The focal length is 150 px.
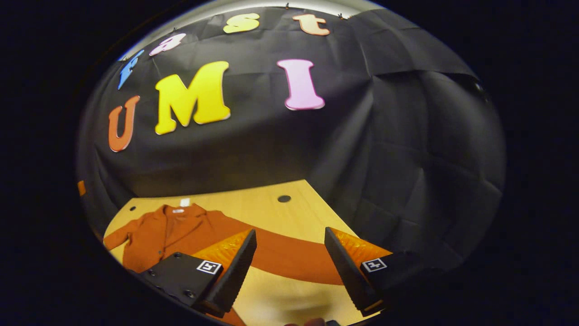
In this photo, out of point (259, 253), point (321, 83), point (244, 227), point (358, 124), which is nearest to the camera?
point (259, 253)

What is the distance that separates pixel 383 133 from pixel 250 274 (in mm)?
752

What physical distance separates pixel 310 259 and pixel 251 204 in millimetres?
322

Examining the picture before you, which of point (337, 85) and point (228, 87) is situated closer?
point (228, 87)

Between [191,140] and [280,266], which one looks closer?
[280,266]

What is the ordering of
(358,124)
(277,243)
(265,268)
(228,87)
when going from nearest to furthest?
(265,268)
(277,243)
(228,87)
(358,124)

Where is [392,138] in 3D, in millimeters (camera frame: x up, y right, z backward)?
(140, 454, -516)

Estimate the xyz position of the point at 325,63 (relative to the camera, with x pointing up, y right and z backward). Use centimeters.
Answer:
(54.2, 16.5, -49.7)

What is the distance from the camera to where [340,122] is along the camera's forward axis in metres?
0.603

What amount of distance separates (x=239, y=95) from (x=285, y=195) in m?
0.477

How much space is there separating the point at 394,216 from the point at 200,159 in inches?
36.09

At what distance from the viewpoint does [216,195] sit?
0.587 m

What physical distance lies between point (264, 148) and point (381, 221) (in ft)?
2.289

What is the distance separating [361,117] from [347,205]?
1.804 ft

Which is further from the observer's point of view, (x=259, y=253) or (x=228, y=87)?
(x=228, y=87)

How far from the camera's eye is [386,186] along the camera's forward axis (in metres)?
0.569

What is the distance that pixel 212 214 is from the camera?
428 millimetres

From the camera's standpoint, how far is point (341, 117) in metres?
0.593

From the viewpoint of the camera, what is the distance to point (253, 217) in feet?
1.435

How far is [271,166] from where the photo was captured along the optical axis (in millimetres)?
623

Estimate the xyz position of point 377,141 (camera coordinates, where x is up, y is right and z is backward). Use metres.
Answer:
(0.133, 0.415, -0.595)

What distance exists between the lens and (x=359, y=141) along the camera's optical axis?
642 millimetres

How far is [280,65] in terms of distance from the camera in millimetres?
461
